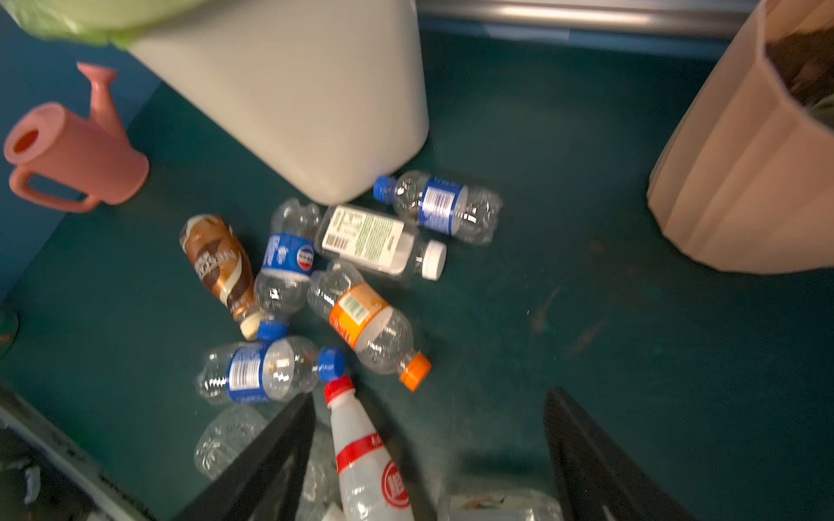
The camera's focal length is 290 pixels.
1. To get the orange cap seen at (x=418, y=367) onto the white bottle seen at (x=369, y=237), is the required image direction down or up?
A: up B: down
A
2. Moving the orange cap seen at (x=418, y=367) toward the blue label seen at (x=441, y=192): up or down, as seen in the picture?
A: up B: down
A
3. What's the sideways direction that gets the gripper in line with the white bottle?
A: right B: left
B
